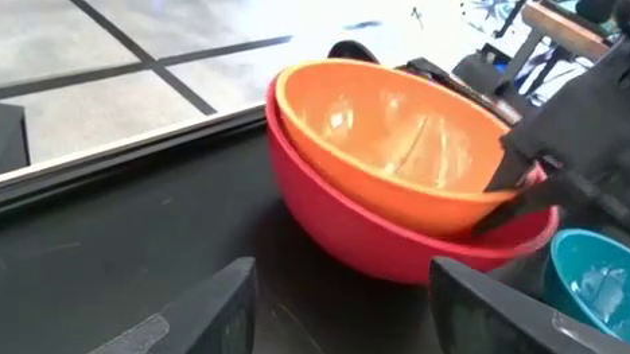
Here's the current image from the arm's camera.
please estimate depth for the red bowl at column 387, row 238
28.9 centimeters.
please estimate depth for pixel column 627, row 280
44.1 centimeters.
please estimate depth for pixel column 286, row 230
40.4 centimeters.
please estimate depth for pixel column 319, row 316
33.9 centimeters.
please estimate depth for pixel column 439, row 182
42.9 centimeters.
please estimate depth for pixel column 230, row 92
237.0 centimeters.
